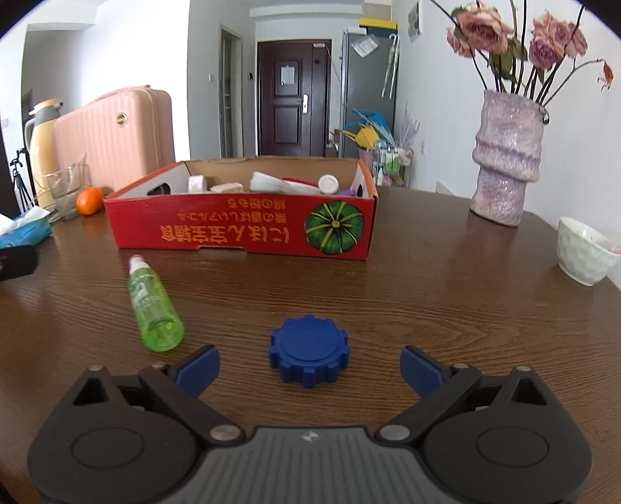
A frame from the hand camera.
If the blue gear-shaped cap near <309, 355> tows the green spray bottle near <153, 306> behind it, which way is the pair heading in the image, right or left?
right
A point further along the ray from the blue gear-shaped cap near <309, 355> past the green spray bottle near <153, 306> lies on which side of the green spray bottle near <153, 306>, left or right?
left
